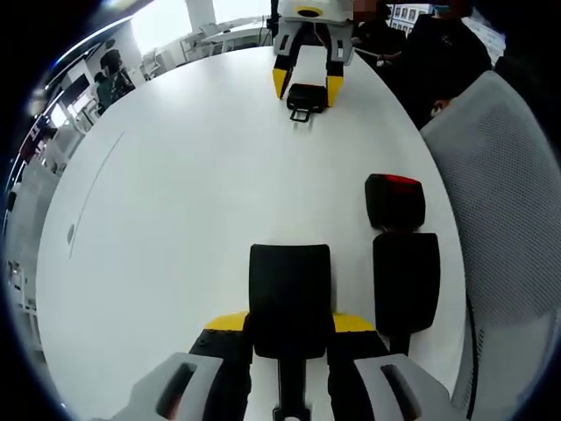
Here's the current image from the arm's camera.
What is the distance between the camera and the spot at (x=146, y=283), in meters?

Roughly 0.133 m from the viewpoint.

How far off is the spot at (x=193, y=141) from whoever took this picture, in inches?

Close to 7.8 in.

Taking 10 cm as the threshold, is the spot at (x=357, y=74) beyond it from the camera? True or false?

true

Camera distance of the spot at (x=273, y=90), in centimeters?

Its depth is about 23.8 cm.

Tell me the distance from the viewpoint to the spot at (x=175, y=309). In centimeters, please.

About 12.5 cm from the camera.

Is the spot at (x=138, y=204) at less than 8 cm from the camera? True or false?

false

